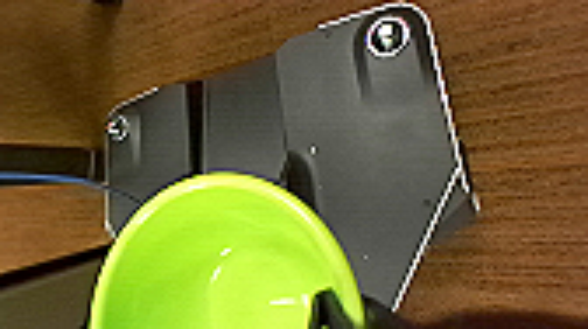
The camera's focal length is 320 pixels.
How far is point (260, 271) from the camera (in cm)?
16.5
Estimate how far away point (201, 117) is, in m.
0.621
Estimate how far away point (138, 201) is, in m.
0.611
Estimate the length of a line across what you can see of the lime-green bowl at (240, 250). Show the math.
Real span ≈ 10.4 cm
Endpoints: (110, 250), (341, 250)
Span in the image = 341 − 110 = 231 px
